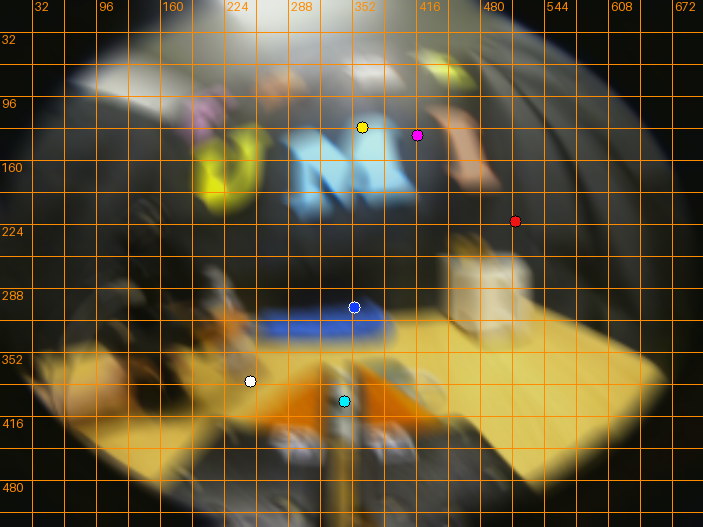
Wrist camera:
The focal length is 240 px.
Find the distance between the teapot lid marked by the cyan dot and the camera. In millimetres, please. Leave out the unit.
98

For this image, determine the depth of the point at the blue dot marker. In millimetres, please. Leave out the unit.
644

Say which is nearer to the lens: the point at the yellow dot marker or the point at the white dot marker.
point at the white dot marker

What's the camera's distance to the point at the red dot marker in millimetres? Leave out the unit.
565

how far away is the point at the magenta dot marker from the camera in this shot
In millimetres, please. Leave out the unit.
596

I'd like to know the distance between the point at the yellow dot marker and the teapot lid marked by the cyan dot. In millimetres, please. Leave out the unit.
769

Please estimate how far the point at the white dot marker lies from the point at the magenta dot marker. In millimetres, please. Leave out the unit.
809

